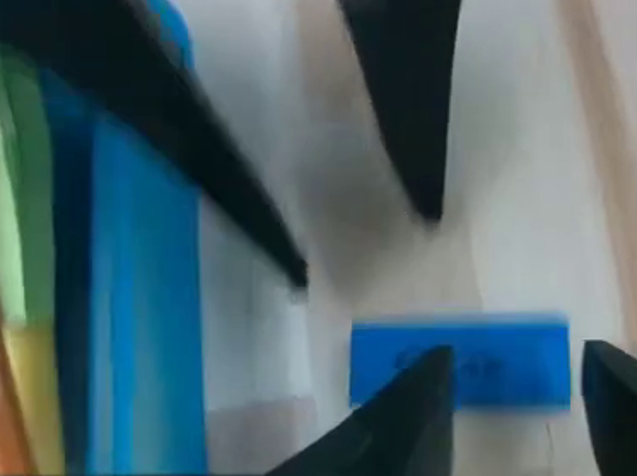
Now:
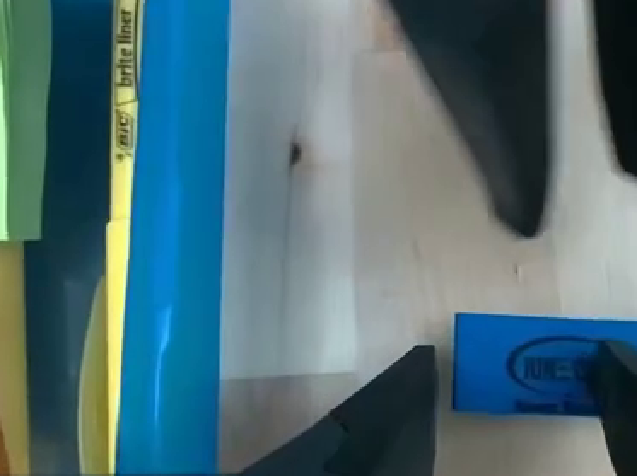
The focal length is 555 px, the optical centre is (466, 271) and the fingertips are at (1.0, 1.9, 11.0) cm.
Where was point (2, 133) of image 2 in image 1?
[22, 247]
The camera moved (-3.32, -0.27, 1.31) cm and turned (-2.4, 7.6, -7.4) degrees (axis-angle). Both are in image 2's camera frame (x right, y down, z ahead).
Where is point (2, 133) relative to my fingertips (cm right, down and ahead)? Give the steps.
In image 1: (22, 247)
Lens distortion: small
Without the rotation = (22, 247) rotated by (2.4, -7.6, 7.4) degrees = (-107, 149)
Parallax in x = -107 - 2 = -109 px
Pixels from centre = -107 - 466 = -573 px
Depth = (focal length · move right - pixels from centre · move ahead) / parallax = (555 · (-3.32) - (-573) · 1.31) / (-109) = (-1842.6 - (-750.63)) / (-109) = -1091.97 / (-109) = 10.0 cm
Right of the camera = (x - centre x) · depth / focal length = (2 - 466) · 10.0 / 555 = -8.4 cm
Down from the camera = (y - centre y) · depth / focal length = (133 - 271) · 10.0 / 555 = -2.5 cm
Offset = (right, down, depth) - fingertips = (-8.4, -2.5, 10.0) - (1.0, 1.9, 11.0) = (-9.4, -4.4, -1.0) cm
Would the fingertips close on that exact spot? no
